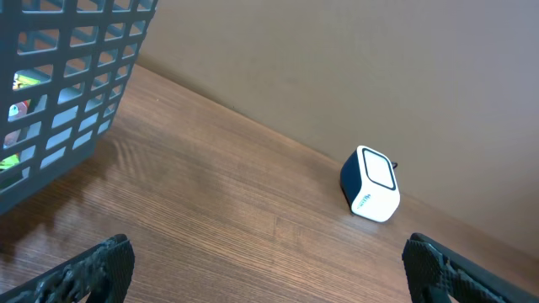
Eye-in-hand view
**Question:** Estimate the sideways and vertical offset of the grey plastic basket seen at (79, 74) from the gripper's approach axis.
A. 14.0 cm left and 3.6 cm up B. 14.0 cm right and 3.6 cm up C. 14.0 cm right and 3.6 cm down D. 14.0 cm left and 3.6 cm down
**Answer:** A

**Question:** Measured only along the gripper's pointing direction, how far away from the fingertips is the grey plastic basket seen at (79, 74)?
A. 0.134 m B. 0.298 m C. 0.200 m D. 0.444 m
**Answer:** A

